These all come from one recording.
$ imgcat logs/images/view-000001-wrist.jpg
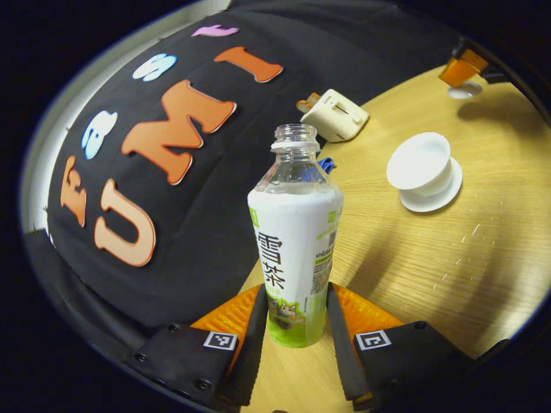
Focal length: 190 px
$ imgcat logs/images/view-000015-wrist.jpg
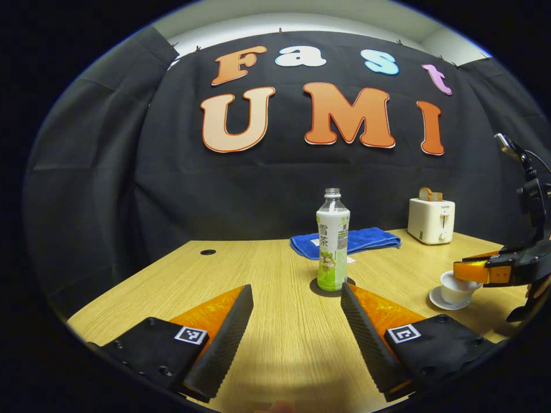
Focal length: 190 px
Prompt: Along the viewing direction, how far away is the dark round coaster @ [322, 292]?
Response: The dark round coaster @ [322, 292] sits about 337 mm away.

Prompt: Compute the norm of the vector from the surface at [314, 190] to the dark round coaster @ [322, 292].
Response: About 441 mm, straight-line.

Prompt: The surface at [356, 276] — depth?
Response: It's 392 mm away.

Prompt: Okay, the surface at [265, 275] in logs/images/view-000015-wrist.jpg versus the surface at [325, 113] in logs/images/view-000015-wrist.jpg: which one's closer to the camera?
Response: The surface at [265, 275] in logs/images/view-000015-wrist.jpg is closer to the camera.

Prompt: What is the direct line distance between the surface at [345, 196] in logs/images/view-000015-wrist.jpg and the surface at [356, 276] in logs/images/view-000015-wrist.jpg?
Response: Around 372 mm.

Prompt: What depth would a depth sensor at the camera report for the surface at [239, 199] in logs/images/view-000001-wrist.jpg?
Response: 556 mm, roughly.

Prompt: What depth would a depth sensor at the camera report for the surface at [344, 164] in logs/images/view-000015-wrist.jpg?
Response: That's 653 mm.

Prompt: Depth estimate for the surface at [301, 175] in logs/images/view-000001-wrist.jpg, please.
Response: Depth: 98 mm.

